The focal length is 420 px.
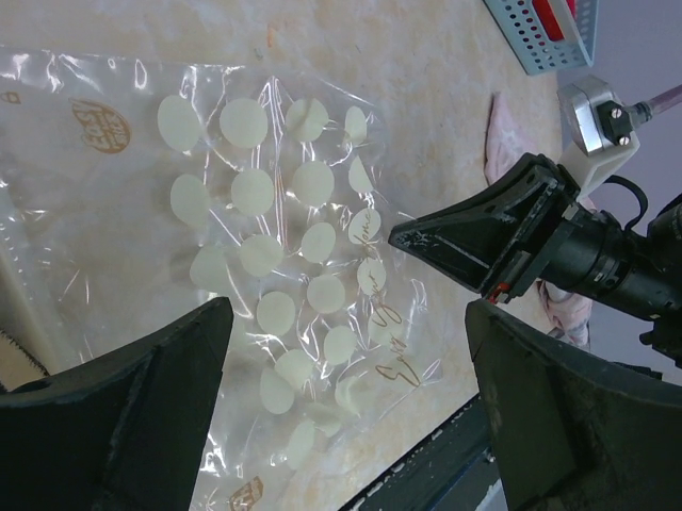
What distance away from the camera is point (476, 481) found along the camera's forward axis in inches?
18.34

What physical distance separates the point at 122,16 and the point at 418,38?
28.4 cm

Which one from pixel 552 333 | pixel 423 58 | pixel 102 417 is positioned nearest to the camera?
pixel 102 417

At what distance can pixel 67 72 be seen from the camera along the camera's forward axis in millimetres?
197

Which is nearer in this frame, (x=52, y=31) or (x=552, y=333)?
(x=52, y=31)

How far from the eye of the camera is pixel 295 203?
29.5cm

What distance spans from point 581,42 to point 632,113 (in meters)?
0.351

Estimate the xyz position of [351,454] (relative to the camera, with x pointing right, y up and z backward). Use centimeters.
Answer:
(0.4, -15.8, -33.0)

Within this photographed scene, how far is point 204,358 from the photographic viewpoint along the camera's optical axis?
0.122 m

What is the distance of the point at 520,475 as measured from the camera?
0.338 ft

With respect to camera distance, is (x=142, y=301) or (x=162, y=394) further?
(x=142, y=301)

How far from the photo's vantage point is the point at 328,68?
320mm

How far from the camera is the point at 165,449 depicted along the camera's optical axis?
0.321ft

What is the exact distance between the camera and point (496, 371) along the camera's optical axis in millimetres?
119

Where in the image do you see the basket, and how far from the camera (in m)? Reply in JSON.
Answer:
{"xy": [544, 32], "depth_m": 0.526}

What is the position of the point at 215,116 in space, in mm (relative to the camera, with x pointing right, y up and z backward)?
(-79, 85, -252)

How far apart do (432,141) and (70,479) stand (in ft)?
1.340

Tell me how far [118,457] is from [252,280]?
19.2 centimetres
